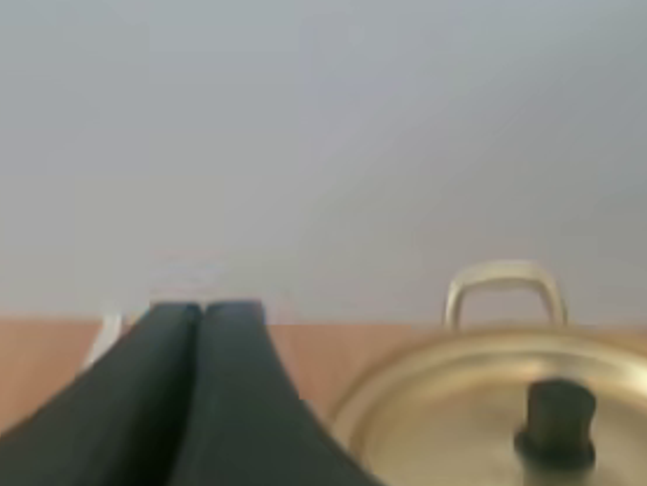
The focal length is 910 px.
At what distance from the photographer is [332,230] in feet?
1.693

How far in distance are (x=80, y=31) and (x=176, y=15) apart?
0.052 metres

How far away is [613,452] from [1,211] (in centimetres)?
35.5

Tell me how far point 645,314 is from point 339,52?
23.4 cm

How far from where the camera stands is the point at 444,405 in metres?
0.365

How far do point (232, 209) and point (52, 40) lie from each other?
13.4 cm

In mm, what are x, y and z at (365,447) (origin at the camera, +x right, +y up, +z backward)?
(15, -74, -342)

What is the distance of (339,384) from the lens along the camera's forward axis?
49.3 cm

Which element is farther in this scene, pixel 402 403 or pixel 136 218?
pixel 136 218

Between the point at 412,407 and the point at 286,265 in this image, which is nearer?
the point at 412,407

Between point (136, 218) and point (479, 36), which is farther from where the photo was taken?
point (136, 218)

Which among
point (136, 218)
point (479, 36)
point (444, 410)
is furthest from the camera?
point (136, 218)

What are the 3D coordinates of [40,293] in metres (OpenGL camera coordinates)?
(-0.168, -0.029, -0.545)

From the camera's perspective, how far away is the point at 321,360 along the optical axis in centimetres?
51.1

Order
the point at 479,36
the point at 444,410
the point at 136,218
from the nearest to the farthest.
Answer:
the point at 444,410 < the point at 479,36 < the point at 136,218

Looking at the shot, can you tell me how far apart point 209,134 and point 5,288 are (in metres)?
0.161

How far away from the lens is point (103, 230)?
0.523 meters

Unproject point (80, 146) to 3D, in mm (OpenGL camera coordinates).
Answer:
(-134, 54, -499)

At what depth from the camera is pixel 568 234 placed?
51.1cm

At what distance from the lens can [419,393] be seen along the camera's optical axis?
0.371 meters

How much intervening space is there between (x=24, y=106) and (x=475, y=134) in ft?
0.804

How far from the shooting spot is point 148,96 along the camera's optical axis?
48.4cm

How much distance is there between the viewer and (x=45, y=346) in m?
0.527
